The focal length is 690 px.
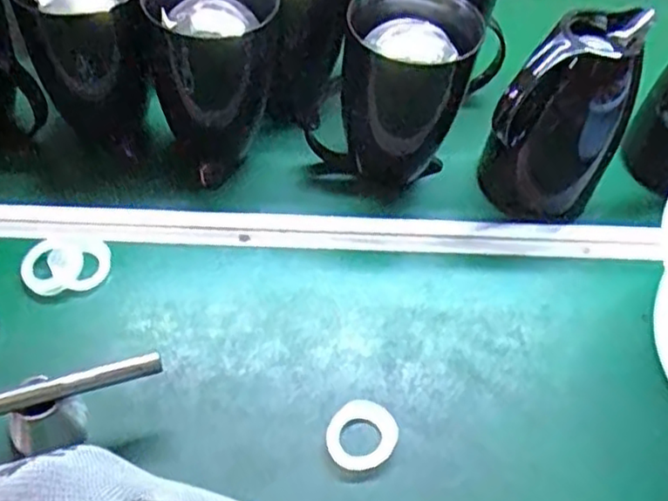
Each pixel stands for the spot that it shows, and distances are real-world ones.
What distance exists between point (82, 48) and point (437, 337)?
455 mm

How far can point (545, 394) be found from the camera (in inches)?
25.03

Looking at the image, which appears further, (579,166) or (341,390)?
(579,166)

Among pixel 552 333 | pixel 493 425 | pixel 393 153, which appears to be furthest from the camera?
pixel 393 153

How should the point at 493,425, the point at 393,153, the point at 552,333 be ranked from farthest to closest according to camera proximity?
the point at 393,153, the point at 552,333, the point at 493,425

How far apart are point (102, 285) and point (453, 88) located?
0.394 metres

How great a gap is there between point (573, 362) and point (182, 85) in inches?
18.36

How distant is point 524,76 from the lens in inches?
26.24

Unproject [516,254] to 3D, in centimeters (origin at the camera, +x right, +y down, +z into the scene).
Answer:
(19.5, 0.5, 74.9)

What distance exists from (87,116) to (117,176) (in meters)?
0.076

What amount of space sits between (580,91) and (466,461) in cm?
37.4

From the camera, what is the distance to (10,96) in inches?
30.32

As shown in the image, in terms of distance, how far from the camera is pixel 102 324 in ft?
2.064

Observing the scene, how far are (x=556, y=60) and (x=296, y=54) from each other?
0.273m

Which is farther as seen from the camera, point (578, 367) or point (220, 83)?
point (220, 83)

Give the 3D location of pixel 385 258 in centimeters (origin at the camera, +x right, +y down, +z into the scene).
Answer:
(5.4, 0.9, 72.3)

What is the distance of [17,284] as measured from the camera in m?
0.636

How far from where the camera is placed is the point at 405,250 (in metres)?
0.736

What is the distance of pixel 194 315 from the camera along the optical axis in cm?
64.1

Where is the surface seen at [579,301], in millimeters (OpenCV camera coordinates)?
(245, 52, 702)

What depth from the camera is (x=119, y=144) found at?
78.0 centimetres

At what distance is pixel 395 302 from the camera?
0.677 m
